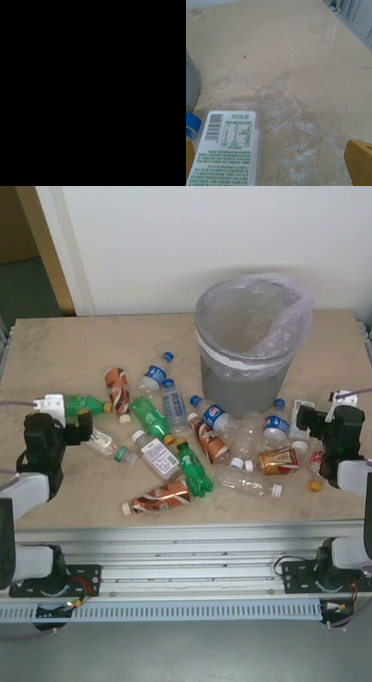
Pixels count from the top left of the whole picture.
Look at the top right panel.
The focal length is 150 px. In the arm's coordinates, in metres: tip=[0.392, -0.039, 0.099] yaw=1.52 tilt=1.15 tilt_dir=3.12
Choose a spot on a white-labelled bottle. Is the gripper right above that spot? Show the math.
White-labelled bottle: at (228, 151)
Where the gripper would land: (274, 175)
Offset right in the picture ≈ -0.041 m
Offset up in the picture ≈ 0.012 m
Picture right, in the arm's axes = (cos(yaw), sin(yaw)) = (cos(1.52), sin(1.52)) = (0.051, 0.999)
Picture up, in the arm's axes = (-sin(yaw), cos(yaw)) = (-0.999, 0.051)
Move = offset right × picture right + offset up × picture up = -0.041 × (0.051, 0.999) + 0.012 × (-0.999, 0.051) = (-0.014, -0.040) m
Target = tip + move = (0.392, -0.039) + (-0.014, -0.040) = (0.378, -0.079) m
Distance to move = √((-0.014)² + (-0.040)²) = 0.042 m
Lined up (within 0.02 m)? 0.042 ≥ 0.02, so no
